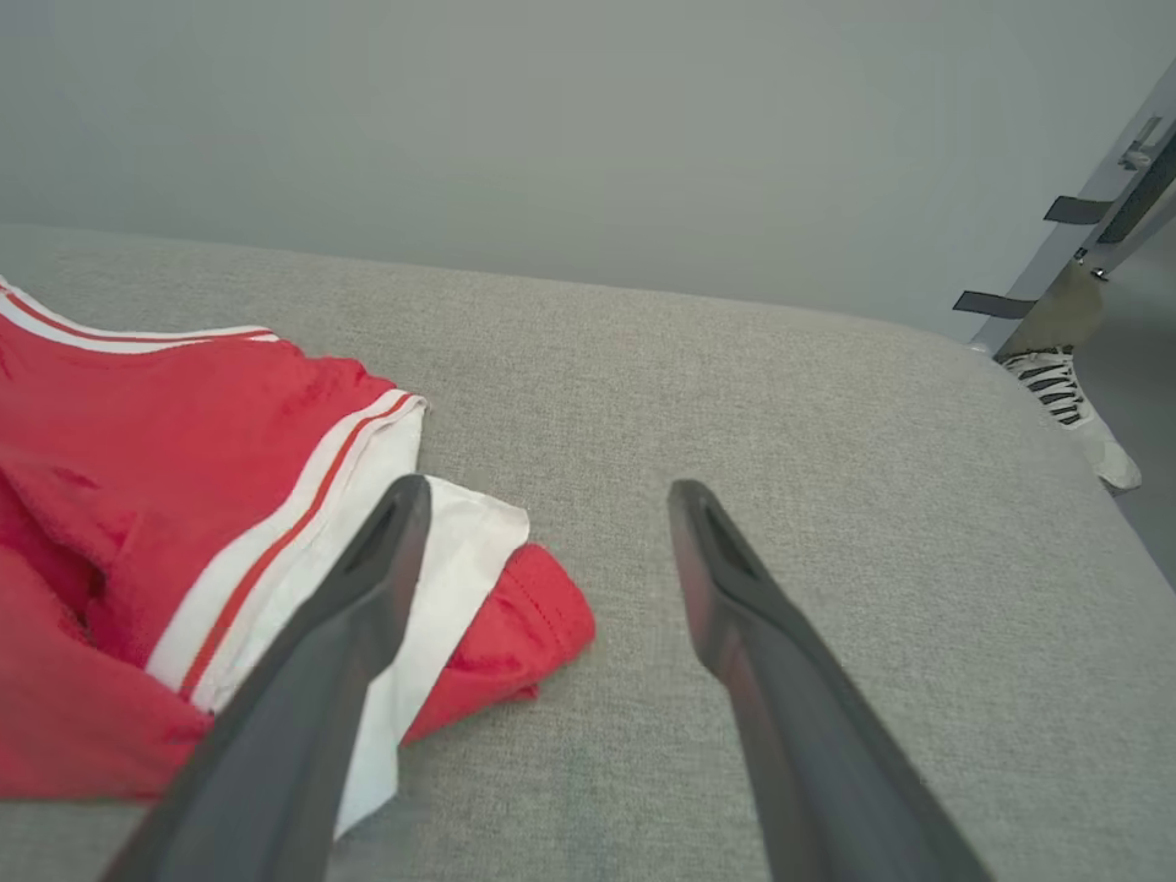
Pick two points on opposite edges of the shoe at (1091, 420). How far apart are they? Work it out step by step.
Actual size ≈ 17.5 cm
Edges: (1032, 352), (1141, 478)
Apparent size = √((1141 − 1032)² + (478 − 352)²) = 167 px
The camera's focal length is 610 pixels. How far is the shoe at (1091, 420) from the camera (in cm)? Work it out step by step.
Distance from the camera = focal length × actual size / apparent size = 610 × 17.5 / 167 = 63.9 cm
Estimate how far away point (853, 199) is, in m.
0.493
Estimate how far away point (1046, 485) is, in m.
0.293
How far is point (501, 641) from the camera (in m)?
0.181
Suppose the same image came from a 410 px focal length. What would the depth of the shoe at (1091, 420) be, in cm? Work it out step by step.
Distance from the camera = focal length × actual size / apparent size = 410 × 17.5 / 167 = 43.0 cm
